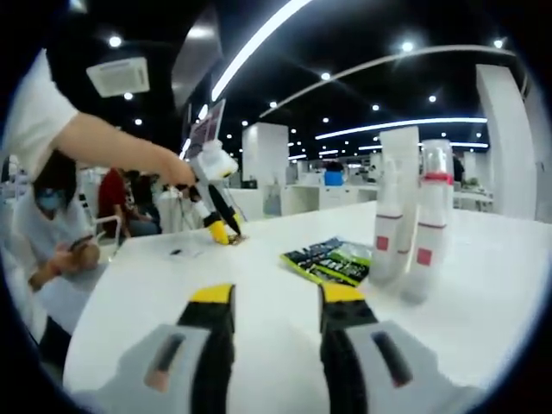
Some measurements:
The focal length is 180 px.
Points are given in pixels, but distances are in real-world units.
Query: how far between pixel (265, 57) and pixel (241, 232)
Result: Approximately 288.8 centimeters.
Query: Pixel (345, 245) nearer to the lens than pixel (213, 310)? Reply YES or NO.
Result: NO.
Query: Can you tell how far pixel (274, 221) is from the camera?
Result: Approximately 55.4 centimeters.
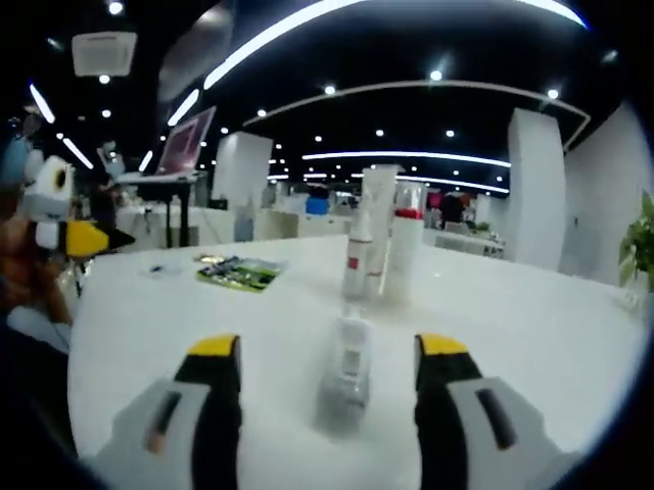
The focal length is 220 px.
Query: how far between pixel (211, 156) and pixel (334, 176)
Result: Approximately 321.4 centimeters.
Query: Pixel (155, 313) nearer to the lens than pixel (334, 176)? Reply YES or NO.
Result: YES.
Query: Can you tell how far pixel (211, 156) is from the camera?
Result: Approximately 450.4 centimeters.
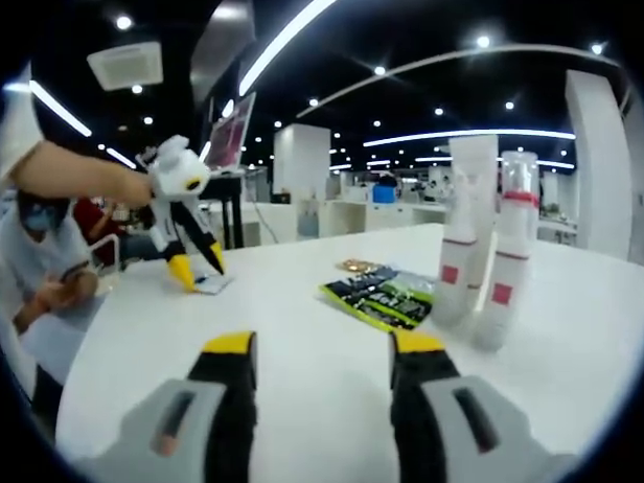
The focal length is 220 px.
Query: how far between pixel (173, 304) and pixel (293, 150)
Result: Approximately 457.8 centimeters.
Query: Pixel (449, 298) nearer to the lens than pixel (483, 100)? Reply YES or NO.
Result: YES.
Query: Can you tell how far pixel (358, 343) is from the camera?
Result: Approximately 17.2 centimeters.
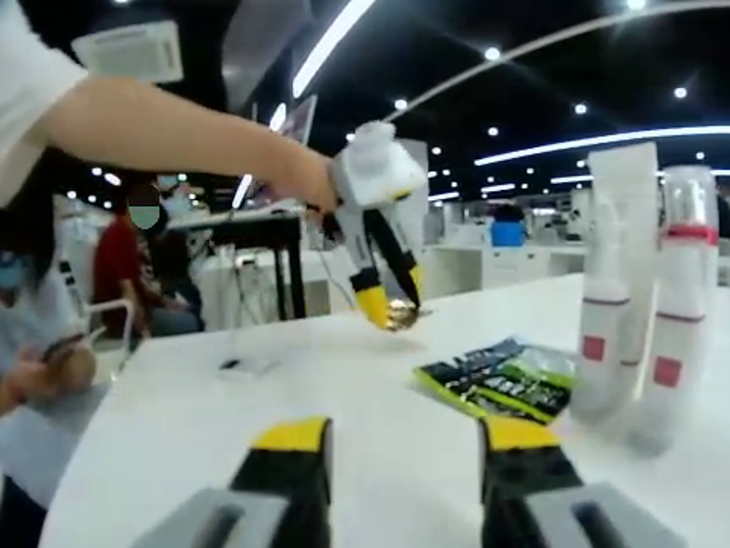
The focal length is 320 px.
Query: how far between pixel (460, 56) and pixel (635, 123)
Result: Approximately 286.0 centimeters.
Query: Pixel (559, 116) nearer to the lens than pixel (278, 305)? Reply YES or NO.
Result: NO.
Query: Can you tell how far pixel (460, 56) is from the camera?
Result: Approximately 261.0 centimeters.
